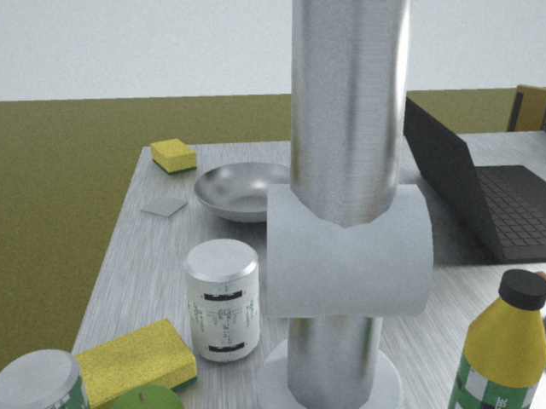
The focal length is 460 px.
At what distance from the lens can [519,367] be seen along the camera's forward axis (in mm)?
314

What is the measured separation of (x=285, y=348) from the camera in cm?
45.4

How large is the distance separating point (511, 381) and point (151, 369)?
305mm

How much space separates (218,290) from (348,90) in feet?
0.779

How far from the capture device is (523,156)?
3.269ft

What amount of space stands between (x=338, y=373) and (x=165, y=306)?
27.1cm

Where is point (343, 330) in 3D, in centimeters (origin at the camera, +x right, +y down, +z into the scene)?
(5.2, 9.3, 34.1)

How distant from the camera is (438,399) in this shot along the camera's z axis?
17.35 inches

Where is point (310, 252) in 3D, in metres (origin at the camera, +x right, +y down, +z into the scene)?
(0.025, 0.032, 0.304)

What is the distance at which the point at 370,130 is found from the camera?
0.947 feet

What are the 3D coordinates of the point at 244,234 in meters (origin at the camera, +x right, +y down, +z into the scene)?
(-0.044, 0.046, 0.709)

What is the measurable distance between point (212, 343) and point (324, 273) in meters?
0.211

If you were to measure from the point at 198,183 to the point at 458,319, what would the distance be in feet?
1.479

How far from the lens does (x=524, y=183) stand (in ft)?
2.770

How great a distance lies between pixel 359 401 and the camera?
0.387m

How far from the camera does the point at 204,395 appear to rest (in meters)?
0.447

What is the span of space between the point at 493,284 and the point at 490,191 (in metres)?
0.269

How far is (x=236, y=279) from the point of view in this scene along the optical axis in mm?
435
